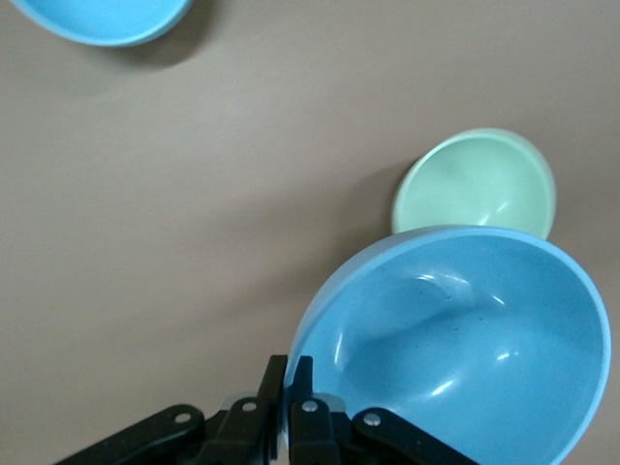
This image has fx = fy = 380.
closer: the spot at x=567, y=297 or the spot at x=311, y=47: the spot at x=567, y=297
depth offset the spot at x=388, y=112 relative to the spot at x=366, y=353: 148 mm
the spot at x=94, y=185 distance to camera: 320 mm
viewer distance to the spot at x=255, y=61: 309 mm
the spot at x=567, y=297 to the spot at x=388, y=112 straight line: 227 mm
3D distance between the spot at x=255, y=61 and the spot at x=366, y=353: 249 mm
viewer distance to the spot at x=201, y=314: 356 mm
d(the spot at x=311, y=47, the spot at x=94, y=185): 218 mm
